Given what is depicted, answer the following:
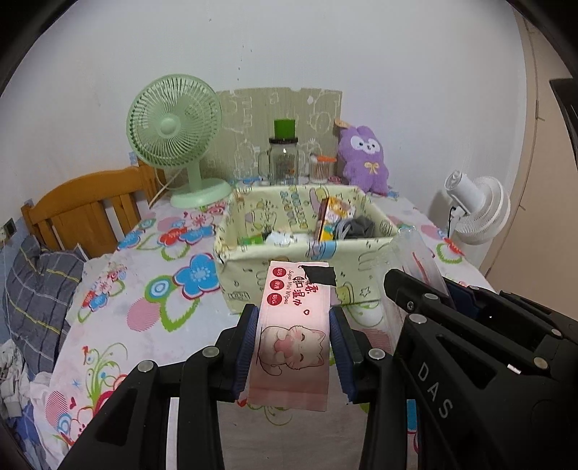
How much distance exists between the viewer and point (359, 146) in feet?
1.76

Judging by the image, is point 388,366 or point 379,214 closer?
point 388,366

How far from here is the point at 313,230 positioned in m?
0.35

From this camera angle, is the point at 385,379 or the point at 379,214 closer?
the point at 385,379

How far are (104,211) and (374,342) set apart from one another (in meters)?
0.92

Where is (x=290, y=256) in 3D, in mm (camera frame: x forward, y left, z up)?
(201, 0, -3)

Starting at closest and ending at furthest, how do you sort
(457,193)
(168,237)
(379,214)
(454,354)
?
(454,354), (379,214), (168,237), (457,193)

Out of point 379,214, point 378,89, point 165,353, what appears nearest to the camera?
point 165,353

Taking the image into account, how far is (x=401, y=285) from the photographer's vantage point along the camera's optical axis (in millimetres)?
114

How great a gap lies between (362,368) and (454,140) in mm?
955

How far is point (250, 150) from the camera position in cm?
60.3

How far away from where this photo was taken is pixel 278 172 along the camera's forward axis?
51.0 centimetres

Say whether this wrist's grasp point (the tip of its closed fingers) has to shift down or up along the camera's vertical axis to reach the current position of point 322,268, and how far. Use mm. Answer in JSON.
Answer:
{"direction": "up", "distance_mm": 25}

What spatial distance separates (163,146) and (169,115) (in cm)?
6.7

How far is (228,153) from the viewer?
0.60m

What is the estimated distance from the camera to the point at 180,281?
0.29 meters

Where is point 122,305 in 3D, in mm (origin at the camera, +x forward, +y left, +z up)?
(249, 246, -76)

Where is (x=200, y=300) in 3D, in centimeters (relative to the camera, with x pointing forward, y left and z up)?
(26.9, 11.8, -6.2)

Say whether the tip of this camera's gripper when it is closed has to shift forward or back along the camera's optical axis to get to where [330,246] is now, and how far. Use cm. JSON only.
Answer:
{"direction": "forward", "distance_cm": 6.9}

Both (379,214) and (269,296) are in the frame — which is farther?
(379,214)

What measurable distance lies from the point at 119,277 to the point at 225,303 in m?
0.21

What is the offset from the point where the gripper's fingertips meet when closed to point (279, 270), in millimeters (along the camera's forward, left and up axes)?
(11, 7, 24)

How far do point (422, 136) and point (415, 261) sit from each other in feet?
2.46

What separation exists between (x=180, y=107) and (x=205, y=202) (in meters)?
0.24

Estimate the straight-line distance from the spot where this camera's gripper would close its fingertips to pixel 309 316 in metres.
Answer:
0.02

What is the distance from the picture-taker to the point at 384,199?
20.93 inches

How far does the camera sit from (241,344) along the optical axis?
8.4 centimetres
